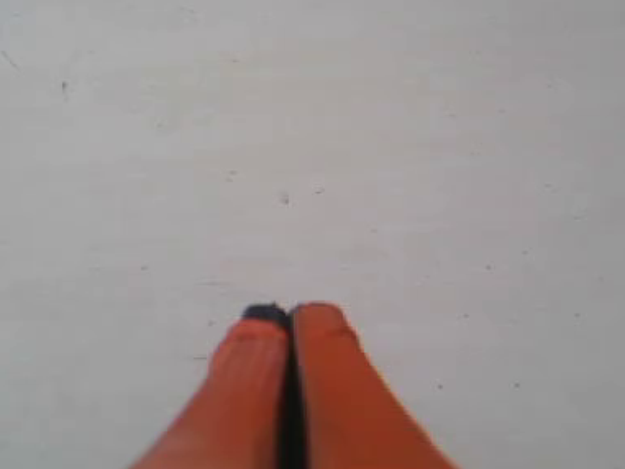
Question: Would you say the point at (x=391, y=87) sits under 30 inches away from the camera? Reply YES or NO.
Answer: YES

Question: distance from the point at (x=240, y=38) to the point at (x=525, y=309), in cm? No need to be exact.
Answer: Close to 29 centimeters.

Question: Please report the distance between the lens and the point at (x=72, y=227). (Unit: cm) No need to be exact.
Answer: Looks like 40 centimeters.

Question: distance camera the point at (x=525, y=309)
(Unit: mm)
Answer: Close to 353 millimeters.

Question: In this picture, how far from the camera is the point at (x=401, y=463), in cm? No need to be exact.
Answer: It's roughly 8 centimeters from the lens.

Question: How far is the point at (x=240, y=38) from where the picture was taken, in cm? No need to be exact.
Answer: 54 centimeters from the camera.

